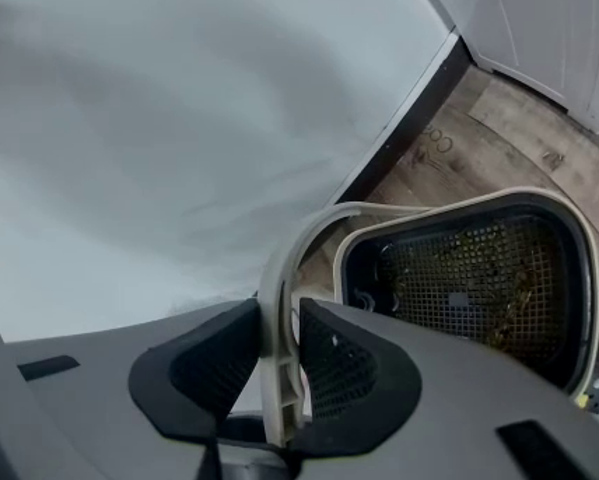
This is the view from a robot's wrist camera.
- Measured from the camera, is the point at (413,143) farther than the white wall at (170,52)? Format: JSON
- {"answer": true}
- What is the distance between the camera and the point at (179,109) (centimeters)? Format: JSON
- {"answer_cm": 21}
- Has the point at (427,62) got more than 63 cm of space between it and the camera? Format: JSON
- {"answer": false}
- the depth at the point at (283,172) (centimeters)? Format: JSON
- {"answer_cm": 37}
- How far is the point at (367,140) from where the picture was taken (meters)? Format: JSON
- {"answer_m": 0.37}
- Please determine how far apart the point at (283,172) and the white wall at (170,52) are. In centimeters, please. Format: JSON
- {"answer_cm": 26}
